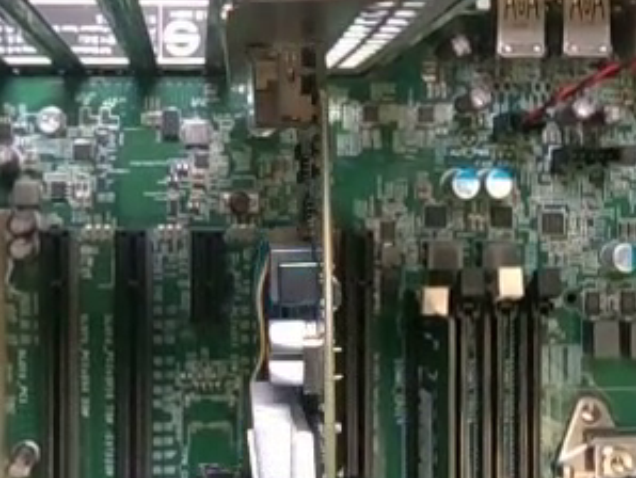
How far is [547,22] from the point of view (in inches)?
9.23

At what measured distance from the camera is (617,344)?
0.801ft

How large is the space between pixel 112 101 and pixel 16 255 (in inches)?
1.96

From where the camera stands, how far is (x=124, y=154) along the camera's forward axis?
0.229 metres

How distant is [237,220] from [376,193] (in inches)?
1.57

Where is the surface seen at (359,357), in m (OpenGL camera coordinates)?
(0.011, -0.032, -0.238)

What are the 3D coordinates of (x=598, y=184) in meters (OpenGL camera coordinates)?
(0.079, 0.016, -0.248)

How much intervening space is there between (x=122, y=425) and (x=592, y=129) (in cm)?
15.6

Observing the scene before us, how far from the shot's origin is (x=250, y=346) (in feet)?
0.774

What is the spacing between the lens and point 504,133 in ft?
0.799

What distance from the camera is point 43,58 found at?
20.6cm

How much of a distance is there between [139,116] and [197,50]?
2.4 cm

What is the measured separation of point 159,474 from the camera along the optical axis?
234mm

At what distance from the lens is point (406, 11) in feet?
0.517
